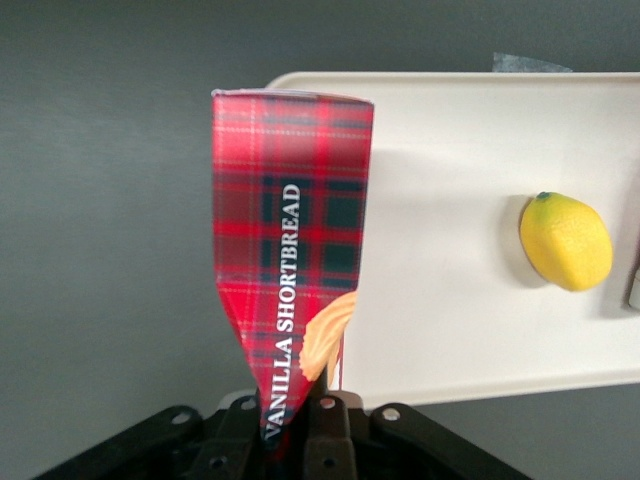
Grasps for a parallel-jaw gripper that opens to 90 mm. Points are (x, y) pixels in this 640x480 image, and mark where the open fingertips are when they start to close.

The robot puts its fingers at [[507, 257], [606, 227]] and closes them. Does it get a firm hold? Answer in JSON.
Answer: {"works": true}

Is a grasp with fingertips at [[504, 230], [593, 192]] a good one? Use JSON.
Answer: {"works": true}

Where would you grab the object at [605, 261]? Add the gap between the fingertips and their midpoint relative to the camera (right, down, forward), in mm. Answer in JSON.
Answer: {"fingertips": [[523, 277], [589, 197]], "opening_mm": 81, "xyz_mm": [187, -6, 310]}

